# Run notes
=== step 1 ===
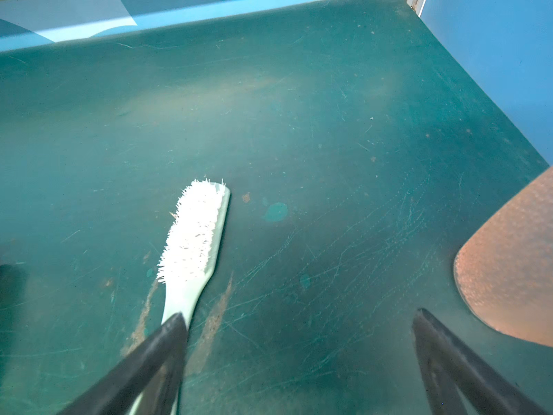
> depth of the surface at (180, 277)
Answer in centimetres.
16.9
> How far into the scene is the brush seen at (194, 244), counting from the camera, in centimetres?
17.3
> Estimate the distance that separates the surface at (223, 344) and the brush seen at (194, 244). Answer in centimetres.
6.4
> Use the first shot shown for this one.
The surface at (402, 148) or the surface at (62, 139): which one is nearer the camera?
surface at (402, 148)
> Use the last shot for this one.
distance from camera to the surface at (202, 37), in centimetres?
30.6
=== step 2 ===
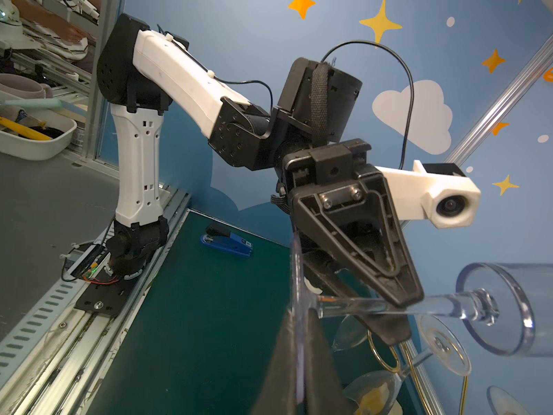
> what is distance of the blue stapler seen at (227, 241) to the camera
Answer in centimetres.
69.3
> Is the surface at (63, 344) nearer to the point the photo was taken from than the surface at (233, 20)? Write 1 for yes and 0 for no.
1
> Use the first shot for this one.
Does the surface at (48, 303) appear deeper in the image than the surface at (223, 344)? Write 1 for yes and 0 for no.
1
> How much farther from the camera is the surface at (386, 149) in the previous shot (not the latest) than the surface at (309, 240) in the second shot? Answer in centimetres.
3.0
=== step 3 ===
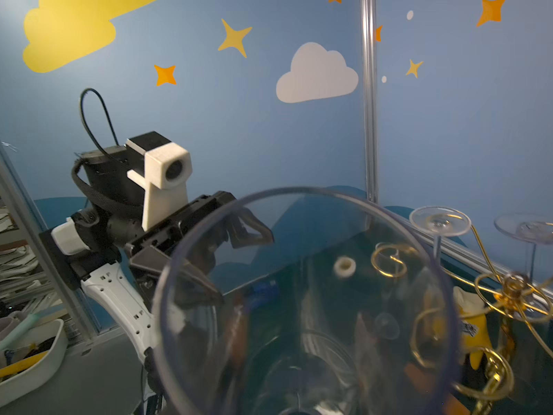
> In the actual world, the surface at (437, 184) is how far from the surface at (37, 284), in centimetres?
150.0
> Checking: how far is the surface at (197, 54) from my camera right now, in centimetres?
61.4
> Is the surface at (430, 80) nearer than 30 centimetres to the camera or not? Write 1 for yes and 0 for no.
0
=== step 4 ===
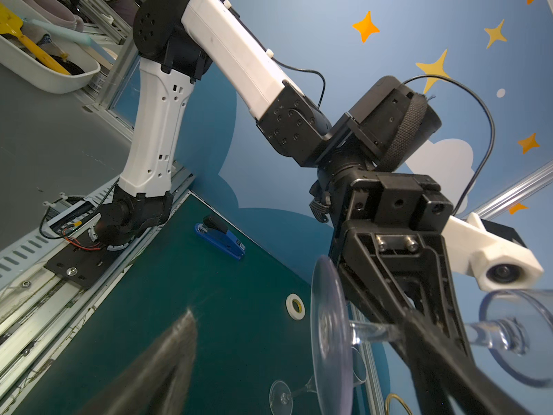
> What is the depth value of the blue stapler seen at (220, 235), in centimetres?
64.7
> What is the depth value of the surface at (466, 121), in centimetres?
59.1
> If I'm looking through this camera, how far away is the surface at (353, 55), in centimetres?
54.6
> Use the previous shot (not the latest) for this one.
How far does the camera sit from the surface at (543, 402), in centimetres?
38.9
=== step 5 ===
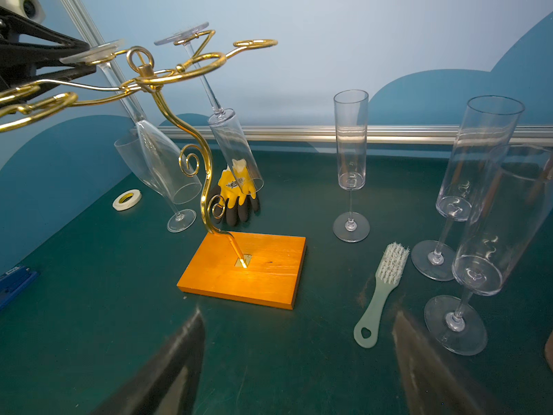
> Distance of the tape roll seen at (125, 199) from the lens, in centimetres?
72.2
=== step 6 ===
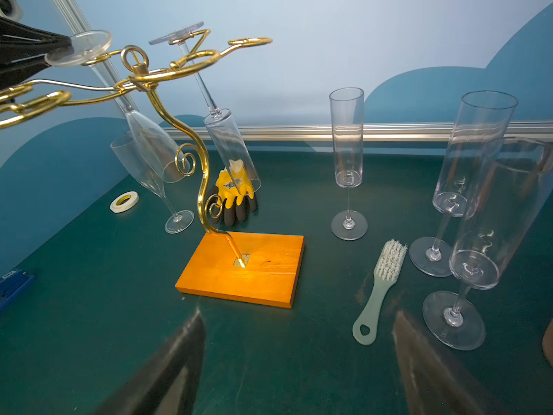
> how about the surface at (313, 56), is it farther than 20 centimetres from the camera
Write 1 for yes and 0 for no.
1
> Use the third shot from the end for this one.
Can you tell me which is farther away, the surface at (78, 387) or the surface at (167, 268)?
surface at (167, 268)
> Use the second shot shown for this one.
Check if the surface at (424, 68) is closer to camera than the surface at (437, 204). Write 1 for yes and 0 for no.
0
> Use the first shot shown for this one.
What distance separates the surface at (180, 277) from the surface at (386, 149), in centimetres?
19.3
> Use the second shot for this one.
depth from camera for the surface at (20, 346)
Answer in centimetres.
39.7
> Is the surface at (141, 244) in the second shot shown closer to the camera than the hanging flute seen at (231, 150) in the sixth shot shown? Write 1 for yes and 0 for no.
0
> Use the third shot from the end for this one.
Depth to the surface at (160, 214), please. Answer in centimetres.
43.3
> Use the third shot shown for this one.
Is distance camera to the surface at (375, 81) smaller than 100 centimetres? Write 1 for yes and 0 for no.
1
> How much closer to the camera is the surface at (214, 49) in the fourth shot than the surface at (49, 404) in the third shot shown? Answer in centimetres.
29.0
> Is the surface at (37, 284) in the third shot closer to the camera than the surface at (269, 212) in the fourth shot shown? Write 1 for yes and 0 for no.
0
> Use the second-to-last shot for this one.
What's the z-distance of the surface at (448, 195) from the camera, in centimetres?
28.7
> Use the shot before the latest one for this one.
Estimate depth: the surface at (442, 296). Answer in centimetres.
32.9
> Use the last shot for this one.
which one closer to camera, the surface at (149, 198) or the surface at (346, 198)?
surface at (346, 198)
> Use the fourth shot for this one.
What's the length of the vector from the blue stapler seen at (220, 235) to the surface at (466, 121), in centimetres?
74.0
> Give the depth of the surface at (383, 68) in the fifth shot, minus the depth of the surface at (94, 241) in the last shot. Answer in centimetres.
-14.3
